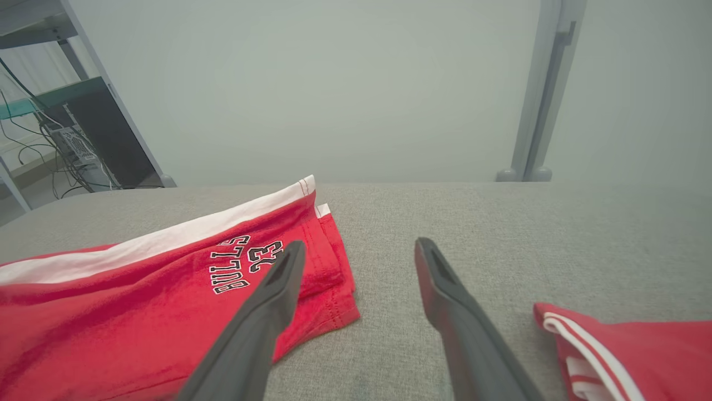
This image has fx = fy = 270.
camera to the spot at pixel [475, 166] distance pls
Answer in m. 0.625 m.
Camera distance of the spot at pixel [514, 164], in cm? 60.5 cm.
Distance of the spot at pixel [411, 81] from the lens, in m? 0.544 m.
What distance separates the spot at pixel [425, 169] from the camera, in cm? 65.3 cm.
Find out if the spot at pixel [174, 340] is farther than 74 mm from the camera Yes.
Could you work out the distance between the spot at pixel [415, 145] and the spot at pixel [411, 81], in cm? 13.6 cm.
